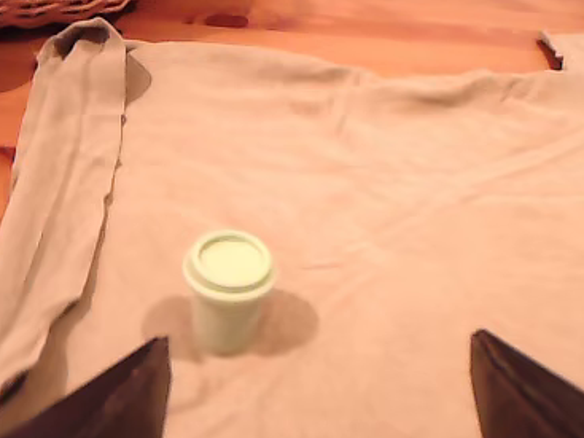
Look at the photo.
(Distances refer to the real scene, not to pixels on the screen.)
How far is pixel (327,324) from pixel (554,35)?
16.9 in.
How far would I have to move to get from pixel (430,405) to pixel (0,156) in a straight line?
9.9 in.
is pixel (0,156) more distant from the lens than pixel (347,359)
Yes.
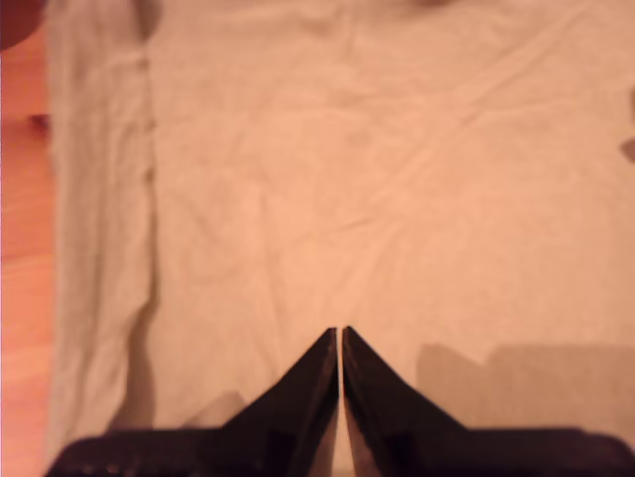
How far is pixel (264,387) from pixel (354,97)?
7.2 in.
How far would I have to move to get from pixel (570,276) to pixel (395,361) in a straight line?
4.4 in.
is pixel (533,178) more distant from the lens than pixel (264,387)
Yes.
